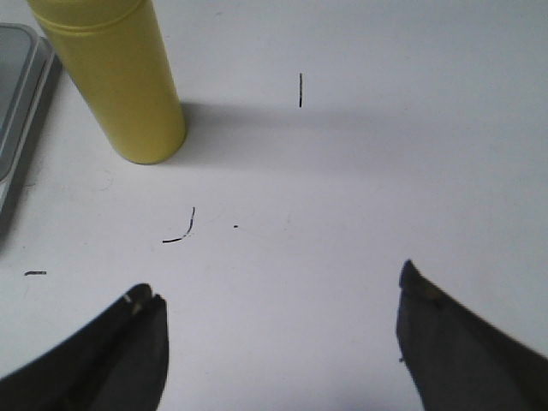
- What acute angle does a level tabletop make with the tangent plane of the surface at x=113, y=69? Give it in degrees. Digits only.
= 89
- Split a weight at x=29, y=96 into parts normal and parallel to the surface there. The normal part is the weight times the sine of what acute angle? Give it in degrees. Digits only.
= 8
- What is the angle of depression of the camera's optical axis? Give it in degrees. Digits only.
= 66
